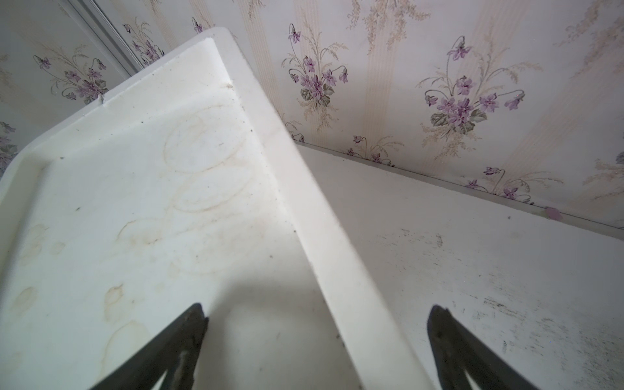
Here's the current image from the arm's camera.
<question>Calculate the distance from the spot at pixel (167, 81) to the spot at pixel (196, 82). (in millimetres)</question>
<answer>21mm</answer>
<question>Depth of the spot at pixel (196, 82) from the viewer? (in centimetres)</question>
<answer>18.1cm</answer>
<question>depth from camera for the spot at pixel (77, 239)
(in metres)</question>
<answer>0.134m</answer>
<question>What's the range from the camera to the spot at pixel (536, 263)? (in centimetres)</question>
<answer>30.3cm</answer>
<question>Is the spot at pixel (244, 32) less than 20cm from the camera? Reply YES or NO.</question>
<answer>NO</answer>
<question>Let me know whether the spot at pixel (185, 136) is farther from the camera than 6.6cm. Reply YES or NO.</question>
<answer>YES</answer>
